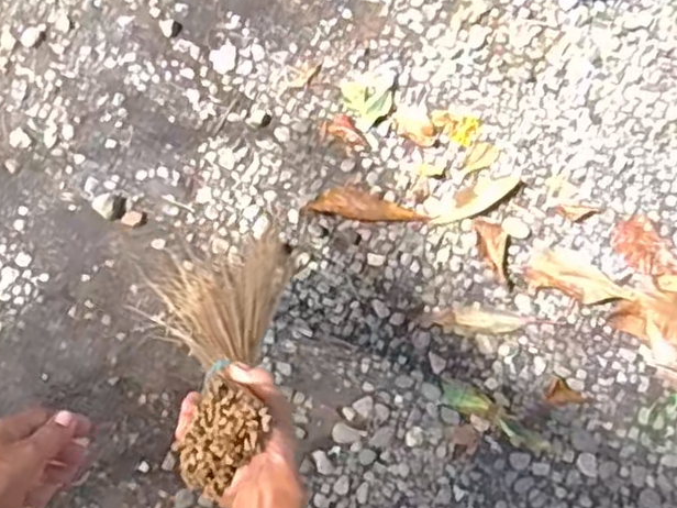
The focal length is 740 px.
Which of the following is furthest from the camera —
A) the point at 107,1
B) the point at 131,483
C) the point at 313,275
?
the point at 107,1

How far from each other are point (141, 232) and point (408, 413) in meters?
0.585

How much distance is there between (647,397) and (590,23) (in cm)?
75.7

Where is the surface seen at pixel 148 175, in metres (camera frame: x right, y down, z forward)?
(-0.360, -0.149, 1.376)

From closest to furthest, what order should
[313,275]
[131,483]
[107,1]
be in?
[131,483] < [313,275] < [107,1]

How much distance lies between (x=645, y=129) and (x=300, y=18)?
0.724m

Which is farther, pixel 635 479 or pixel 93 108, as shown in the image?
pixel 93 108

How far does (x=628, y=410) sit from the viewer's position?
1.309 meters

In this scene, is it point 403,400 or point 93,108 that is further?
point 93,108

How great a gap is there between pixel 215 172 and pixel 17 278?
0.412 metres

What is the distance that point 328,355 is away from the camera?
1.300m

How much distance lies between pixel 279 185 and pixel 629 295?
0.667 metres

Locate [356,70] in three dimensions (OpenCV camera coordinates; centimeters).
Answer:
(3.5, -36.5, 147.9)

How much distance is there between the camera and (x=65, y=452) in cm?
55.0

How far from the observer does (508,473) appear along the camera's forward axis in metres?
1.263

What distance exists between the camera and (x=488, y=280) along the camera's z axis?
136.7 centimetres

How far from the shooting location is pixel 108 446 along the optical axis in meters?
1.234

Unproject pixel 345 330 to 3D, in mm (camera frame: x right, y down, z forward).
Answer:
(12, 137, 1318)

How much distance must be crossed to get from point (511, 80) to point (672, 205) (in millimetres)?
388

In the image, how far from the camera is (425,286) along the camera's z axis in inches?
53.19

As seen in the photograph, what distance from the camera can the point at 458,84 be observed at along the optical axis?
1.487 m

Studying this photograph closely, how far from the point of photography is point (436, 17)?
153.6cm

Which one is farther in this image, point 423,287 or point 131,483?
point 423,287
